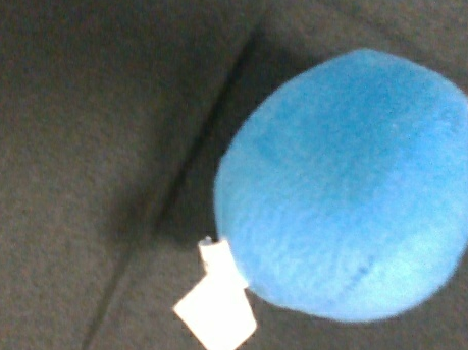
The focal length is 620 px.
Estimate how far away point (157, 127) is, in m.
0.201
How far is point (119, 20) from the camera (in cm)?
20.2
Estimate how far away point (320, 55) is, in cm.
20.0
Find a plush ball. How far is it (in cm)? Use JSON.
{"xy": [347, 205], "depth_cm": 13.7}
